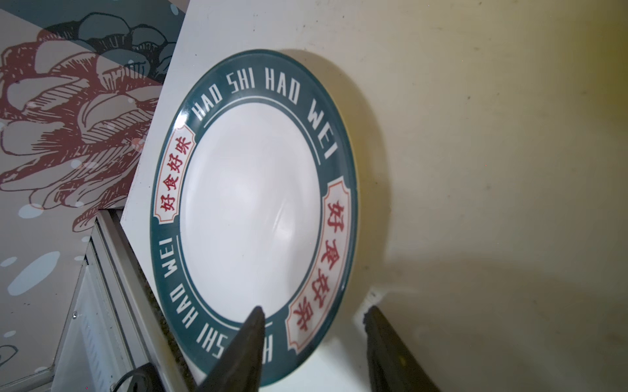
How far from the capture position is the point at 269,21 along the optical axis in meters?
0.152

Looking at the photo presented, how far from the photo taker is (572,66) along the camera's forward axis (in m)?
0.072

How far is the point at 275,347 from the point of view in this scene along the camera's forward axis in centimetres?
10.6

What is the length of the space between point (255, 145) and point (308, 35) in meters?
0.070

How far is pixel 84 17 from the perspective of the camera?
0.730 feet

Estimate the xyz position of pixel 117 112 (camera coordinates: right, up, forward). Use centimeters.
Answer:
(-24.3, 9.2, 27.4)

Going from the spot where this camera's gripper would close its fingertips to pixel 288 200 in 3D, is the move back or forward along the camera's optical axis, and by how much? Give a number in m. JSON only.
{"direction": "forward", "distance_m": 0.029}

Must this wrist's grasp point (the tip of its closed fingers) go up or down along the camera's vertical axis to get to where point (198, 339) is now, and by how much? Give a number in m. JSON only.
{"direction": "down", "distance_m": 0.039}

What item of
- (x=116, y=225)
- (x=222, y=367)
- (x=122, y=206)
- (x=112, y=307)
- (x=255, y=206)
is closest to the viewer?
(x=222, y=367)

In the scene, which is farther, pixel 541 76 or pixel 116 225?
pixel 116 225

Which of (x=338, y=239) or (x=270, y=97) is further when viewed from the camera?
(x=270, y=97)

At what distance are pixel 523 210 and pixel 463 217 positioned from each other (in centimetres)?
1.7

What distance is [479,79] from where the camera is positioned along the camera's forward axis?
0.277ft

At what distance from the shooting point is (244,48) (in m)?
0.165

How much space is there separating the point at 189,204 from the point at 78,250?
27.9 centimetres

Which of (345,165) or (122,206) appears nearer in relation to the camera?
(345,165)

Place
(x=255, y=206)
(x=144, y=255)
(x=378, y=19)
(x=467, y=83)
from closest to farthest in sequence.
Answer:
(x=467, y=83), (x=378, y=19), (x=255, y=206), (x=144, y=255)

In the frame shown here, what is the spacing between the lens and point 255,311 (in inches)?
3.52

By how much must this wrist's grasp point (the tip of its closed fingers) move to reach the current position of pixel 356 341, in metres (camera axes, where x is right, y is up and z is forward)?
(0.020, -0.015, 0.007)

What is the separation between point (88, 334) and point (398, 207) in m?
0.401

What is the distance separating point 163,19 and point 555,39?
1.170 ft

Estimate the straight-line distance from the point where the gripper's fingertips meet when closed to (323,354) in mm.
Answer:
30

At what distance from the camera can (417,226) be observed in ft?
0.303

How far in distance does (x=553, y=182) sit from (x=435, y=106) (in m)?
0.046

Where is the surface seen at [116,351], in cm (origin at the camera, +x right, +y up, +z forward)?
(-20.8, -15.9, 23.4)

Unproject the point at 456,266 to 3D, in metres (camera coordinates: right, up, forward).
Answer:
(0.055, -0.027, 0.084)

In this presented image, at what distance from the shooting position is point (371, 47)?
0.360 ft
